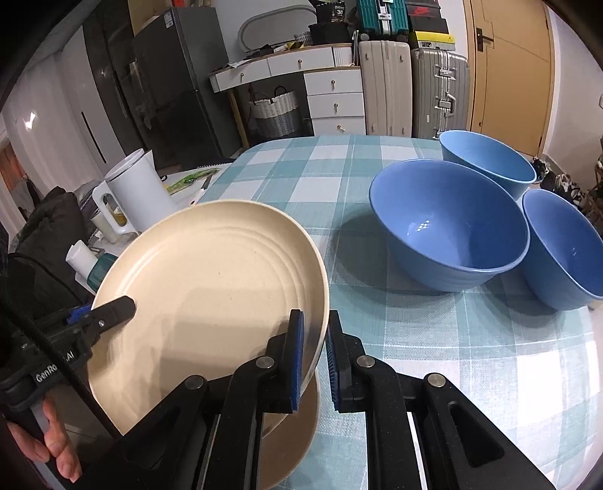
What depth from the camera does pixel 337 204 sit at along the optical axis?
0.337 meters

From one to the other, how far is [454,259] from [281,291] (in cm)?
20.3

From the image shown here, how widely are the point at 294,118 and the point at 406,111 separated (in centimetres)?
75.1

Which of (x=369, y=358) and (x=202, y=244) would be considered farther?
(x=202, y=244)

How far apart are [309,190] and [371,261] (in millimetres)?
179

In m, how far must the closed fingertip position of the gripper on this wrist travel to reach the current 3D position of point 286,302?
0.027

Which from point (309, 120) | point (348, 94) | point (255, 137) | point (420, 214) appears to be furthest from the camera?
point (255, 137)

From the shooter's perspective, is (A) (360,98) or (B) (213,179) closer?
(B) (213,179)

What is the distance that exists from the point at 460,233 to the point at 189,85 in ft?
5.886

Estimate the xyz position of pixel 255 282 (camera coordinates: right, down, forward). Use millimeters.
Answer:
(-40, 15, 160)

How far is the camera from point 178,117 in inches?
51.72

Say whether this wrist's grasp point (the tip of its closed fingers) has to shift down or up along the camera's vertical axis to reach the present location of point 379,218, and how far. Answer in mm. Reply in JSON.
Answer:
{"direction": "up", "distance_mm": 71}

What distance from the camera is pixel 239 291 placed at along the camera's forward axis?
15.8 centimetres

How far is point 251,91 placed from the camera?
1459 millimetres

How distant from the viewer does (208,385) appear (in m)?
0.067

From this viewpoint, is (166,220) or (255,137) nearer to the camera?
(166,220)

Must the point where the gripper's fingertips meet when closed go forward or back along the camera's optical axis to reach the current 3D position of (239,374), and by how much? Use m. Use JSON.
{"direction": "back", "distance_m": 0.059}

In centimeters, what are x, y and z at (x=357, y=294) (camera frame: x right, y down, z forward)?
(4.7, 3.4, 23.6)

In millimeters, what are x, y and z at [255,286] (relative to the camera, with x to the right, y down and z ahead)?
(-40, 18, 158)

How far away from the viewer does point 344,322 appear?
0.218 metres

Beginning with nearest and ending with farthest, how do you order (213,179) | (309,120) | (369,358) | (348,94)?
(369,358) → (213,179) → (348,94) → (309,120)

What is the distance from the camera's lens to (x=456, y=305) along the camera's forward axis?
0.205 metres

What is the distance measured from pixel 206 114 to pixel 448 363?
6.047 ft

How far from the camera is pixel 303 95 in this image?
1.318 metres

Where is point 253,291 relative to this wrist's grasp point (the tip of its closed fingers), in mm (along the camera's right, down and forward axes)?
(-42, -15, 27)

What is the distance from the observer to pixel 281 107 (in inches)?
49.80

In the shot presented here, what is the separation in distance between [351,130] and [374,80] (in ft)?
1.250
